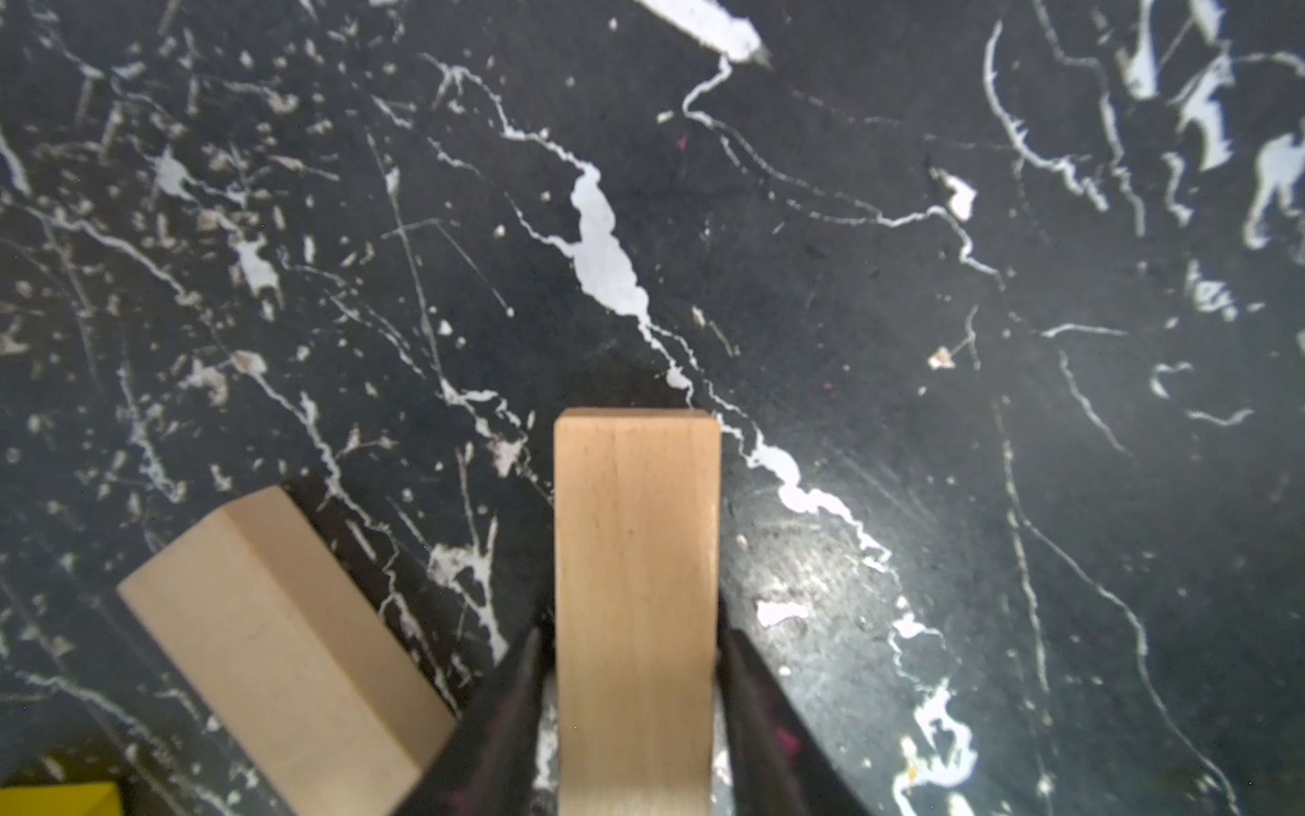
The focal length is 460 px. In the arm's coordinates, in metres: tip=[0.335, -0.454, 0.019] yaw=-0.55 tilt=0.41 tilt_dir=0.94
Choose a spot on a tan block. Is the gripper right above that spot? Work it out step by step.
Tan block: pixel (636, 537)
Going straight down, the gripper lands at: (639, 658)
Gap right in the image ≈ 0.000 m
Gap up in the image ≈ 0.029 m
Image right, in the arm's axes = (cos(yaw), sin(yaw)) = (cos(-0.55), sin(-0.55)) = (0.853, -0.523)
Image up, in the arm's axes = (-sin(yaw), cos(yaw)) = (0.523, 0.853)
Move = gap right * image right + gap up * image up = 0.000 * (0.853, -0.523) + 0.029 * (0.523, 0.853) = (0.015, 0.025) m
New position = tip + move = (0.335, -0.454) + (0.015, 0.025) = (0.350, -0.429) m
Length of the move = sqrt(0.015^2 + 0.025^2) = 0.029 m
Lined up (within 0.02 m)? 0.029 >= 0.02, so no
